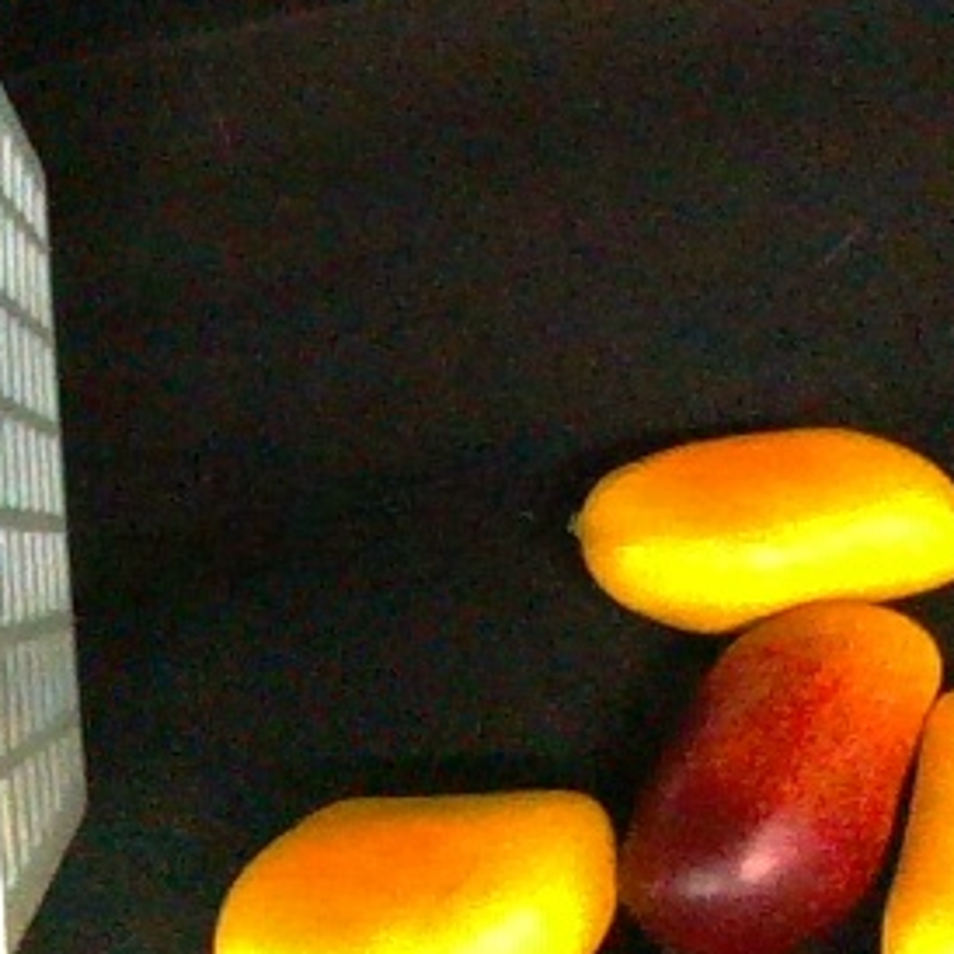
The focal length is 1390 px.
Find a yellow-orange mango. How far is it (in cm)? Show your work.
Location: (722, 534)
Opposite edges: (756, 437), (789, 608)
Size in the image = √((789 − 756)² + (608 − 437)²) = 174 px
Actual size ≈ 5.6 cm
Depth = focal length × actual size / size in the image = 1390 × 5.6 / 174 = 44.7 cm
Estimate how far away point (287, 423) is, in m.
0.53
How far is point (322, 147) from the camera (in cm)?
61.6
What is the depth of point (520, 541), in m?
0.49
